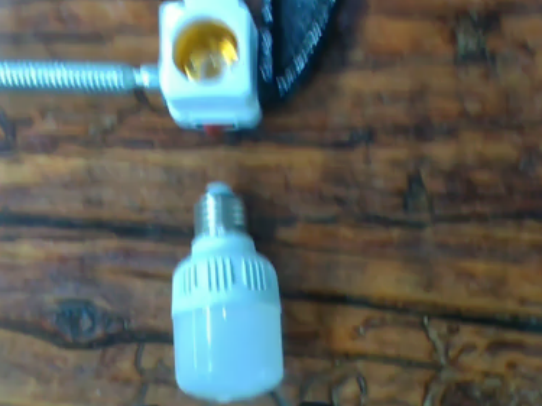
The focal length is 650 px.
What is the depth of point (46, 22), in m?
0.334
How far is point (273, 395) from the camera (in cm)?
32.6
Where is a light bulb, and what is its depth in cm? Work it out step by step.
Pixel: (224, 283)
Edges: (222, 183), (229, 400)
Apparent size = √((229 − 222)² + (400 − 183)²) = 217 px
Physical size ≈ 10.0 cm
Depth = focal length × physical size ÷ apparent size = 650 × 10.0 ÷ 217 = 30.0 cm
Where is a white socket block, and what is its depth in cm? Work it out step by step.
Pixel: (217, 101)
Edges: (161, 54), (256, 54)
Apparent size = 256 − 161 = 95 px
Physical size ≈ 4.2 cm
Depth = focal length × physical size ÷ apparent size = 650 × 4.2 ÷ 95 = 28.7 cm
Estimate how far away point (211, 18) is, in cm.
28.2
